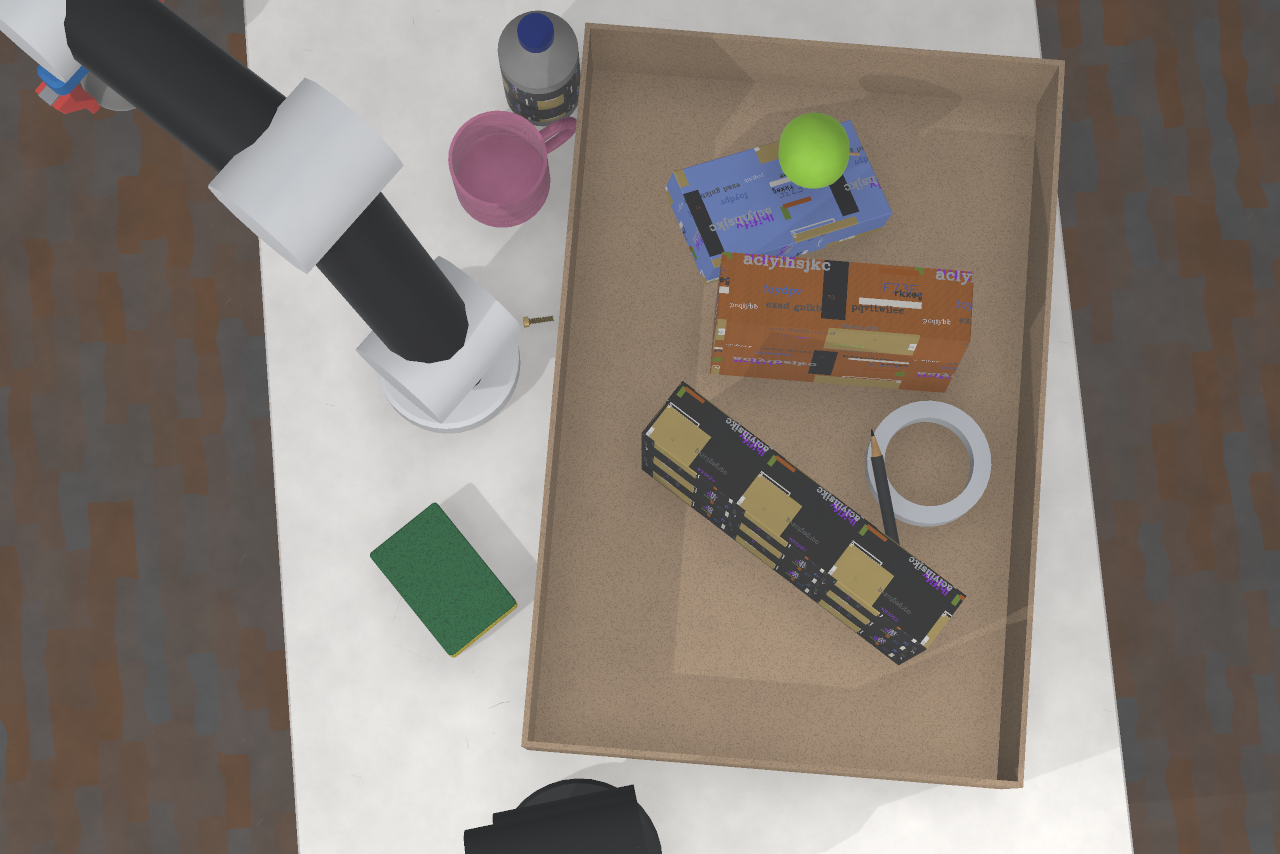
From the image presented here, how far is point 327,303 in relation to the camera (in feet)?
7.049

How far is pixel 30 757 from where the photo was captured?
2.740m

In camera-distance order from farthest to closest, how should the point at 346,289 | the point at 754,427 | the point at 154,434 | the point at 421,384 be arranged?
the point at 154,434
the point at 754,427
the point at 421,384
the point at 346,289

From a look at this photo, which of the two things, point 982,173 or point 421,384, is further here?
point 982,173

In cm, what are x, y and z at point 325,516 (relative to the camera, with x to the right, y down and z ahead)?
(-26.9, 7.7, 212.0)

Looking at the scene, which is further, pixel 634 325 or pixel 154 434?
pixel 154 434

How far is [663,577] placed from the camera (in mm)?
2109

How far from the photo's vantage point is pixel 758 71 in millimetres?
2143

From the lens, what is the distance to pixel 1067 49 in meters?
2.865

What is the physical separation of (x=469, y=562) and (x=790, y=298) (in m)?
0.355

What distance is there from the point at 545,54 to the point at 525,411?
0.310 meters

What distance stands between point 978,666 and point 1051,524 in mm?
138

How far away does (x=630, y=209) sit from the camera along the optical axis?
2.158 meters

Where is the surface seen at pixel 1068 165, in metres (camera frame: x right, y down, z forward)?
(0.492, -0.300, 2.844)

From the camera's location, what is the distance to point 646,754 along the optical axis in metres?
1.970

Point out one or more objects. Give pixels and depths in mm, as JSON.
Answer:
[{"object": "mug", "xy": [504, 166], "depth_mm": 2163}, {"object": "sponge", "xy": [443, 580], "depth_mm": 2078}]

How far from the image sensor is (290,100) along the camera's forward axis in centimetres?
172.6

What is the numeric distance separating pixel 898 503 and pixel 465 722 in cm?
41.0
